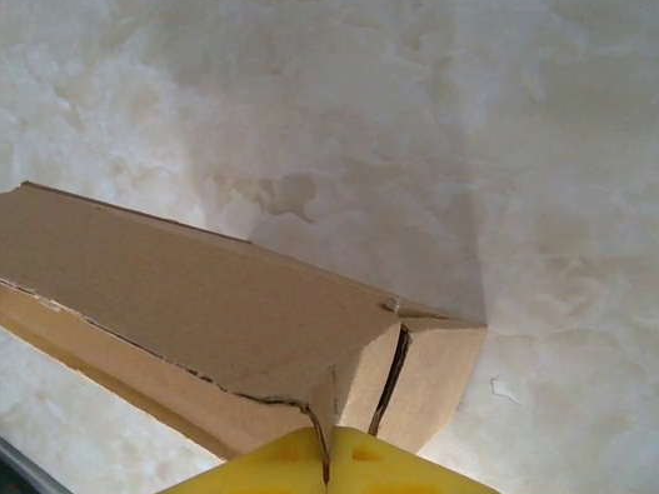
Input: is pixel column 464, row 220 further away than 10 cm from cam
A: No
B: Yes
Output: B
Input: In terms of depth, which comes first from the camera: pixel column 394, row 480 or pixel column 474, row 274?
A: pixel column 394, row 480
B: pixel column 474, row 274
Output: A
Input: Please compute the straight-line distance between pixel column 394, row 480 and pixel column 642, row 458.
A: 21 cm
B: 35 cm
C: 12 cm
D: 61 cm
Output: A
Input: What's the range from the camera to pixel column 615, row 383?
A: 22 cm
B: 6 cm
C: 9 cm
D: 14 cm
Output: A
